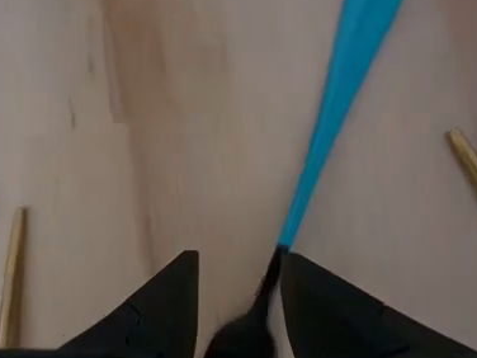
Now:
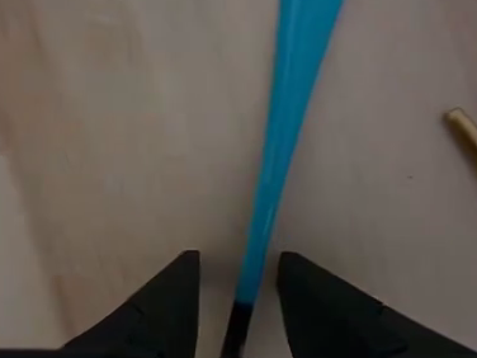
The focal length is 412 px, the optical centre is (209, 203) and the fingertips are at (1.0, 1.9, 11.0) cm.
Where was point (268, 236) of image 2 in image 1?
[305, 206]
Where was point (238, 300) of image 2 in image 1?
[280, 242]
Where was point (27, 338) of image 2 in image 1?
[119, 264]
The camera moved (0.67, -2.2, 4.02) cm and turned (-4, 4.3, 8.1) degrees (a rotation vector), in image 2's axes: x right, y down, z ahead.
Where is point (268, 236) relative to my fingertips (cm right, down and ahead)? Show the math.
Match in image 1: (305, 206)
Lens distortion: small
Corrected for the turn = (305, 206) rotated by (4, -4.3, -8.1) degrees = (271, 166)
Shift in y = 166 − 236 = -70 px
Pixels from centre = 166 − 203 = -37 px
Depth = (focal length × move down − pixels from centre × move ahead) / shift = (412 × (-2.2) − (-37) × 4.02) / (-70) = (-906.4 − (-148.74)) / (-70) = -757.66 / (-70) = 10.8 cm
Right of the camera = (x − centre x) × depth / focal length = (268 − 209) × 10.8 / 412 = 1.5 cm
Down from the camera = (y − centre y) × depth / focal length = (236 − 203) × 10.8 / 412 = 0.9 cm
Offset = (right, down, depth) − fingertips = (1.5, 0.9, 10.8) − (1.0, 1.9, 11.0) = (0.5, -1.0, -0.2) cm
If I closed now, would that point be between the fingertips? maybe
